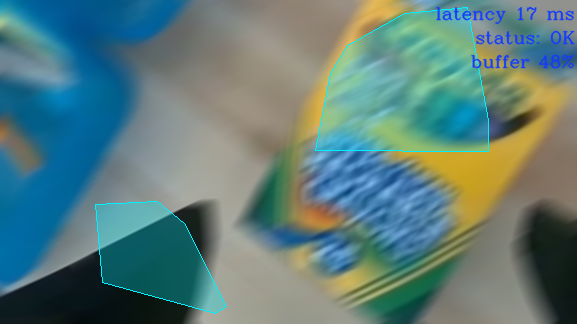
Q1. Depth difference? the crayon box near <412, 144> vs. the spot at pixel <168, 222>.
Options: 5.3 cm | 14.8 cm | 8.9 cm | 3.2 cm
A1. 5.3 cm

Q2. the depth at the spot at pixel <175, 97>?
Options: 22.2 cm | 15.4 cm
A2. 22.2 cm

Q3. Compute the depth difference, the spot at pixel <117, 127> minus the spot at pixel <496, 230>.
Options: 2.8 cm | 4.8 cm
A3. 4.8 cm

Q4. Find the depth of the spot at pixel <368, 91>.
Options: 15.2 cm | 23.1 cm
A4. 15.2 cm

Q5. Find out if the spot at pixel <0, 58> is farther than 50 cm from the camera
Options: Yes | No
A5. No

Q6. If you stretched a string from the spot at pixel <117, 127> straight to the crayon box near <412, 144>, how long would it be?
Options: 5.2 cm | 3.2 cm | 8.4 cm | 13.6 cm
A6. 13.6 cm

